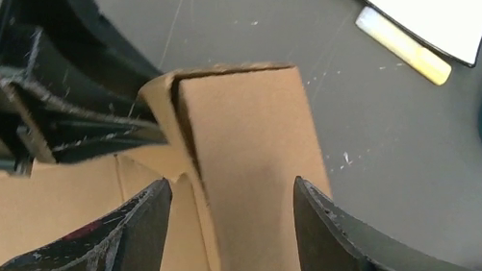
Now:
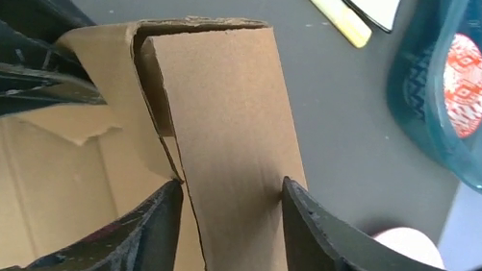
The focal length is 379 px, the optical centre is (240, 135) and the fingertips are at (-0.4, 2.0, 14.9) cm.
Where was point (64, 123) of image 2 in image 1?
[159, 162]
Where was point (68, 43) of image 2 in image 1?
[143, 96]
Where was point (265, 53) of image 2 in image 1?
[287, 89]
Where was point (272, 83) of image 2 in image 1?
[296, 113]
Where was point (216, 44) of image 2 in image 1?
[239, 83]
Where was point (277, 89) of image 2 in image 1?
[301, 119]
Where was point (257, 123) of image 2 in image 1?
[279, 147]
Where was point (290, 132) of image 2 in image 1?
[314, 154]
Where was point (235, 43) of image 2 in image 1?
[257, 82]
